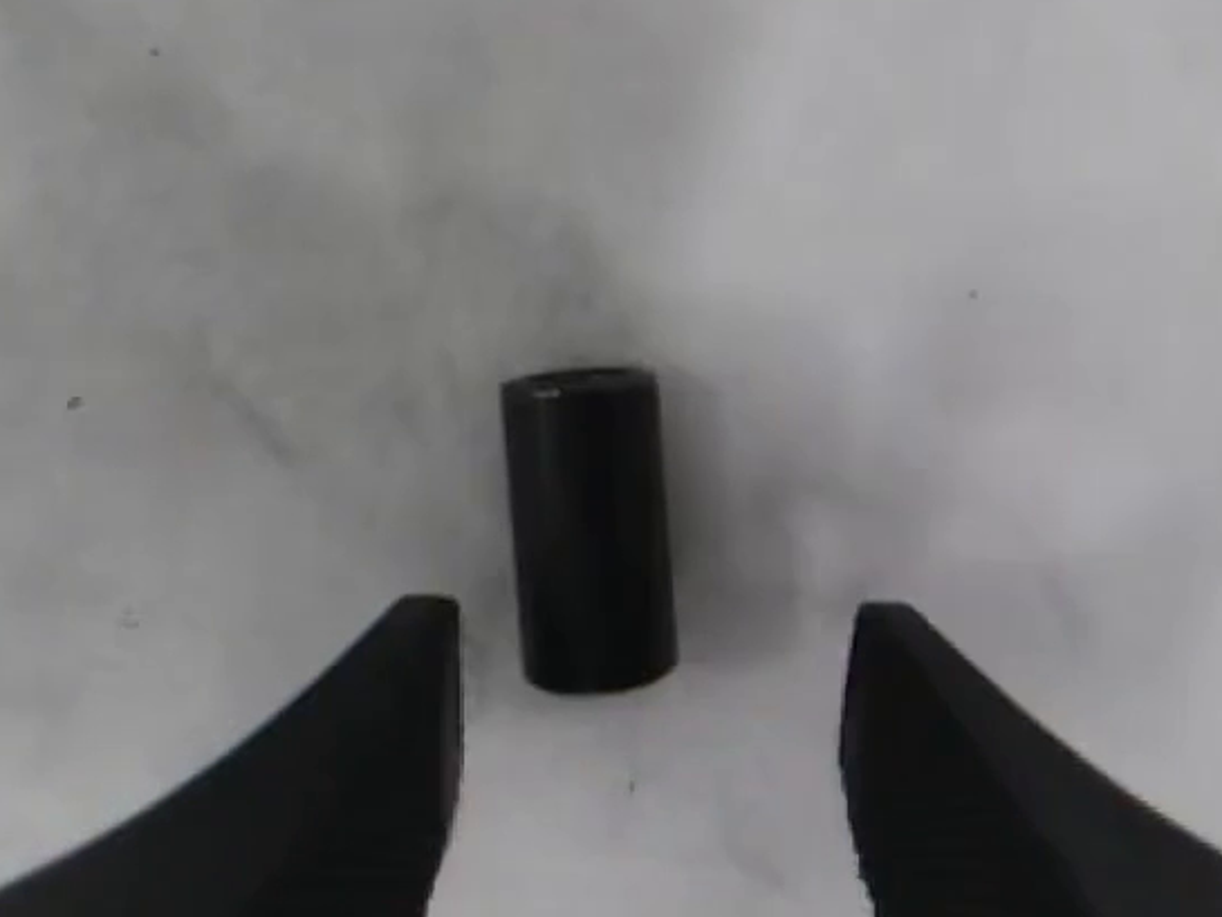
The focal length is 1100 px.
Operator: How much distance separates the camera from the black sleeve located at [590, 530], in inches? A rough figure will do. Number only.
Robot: 5
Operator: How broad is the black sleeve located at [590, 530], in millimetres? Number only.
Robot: 17
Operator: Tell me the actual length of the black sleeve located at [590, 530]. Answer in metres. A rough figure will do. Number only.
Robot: 0.04
